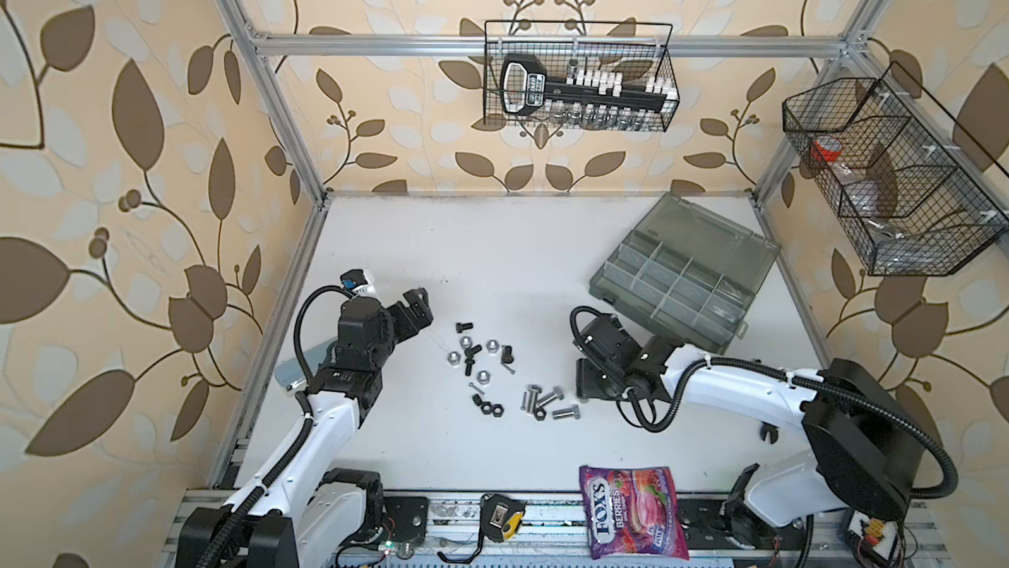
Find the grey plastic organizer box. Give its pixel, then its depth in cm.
(687, 271), 105.9 cm
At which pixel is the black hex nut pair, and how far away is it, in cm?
(487, 408), 87.5 cm
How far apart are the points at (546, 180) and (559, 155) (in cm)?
9.2
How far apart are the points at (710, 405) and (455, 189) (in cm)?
86.1
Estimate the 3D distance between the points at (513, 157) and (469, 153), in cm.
11.2
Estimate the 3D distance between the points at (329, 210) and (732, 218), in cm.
102.7
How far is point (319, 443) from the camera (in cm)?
51.5
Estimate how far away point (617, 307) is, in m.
0.996
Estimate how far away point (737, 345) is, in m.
0.917
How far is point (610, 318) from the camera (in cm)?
81.2
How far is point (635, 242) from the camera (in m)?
1.109
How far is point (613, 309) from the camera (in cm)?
100.5
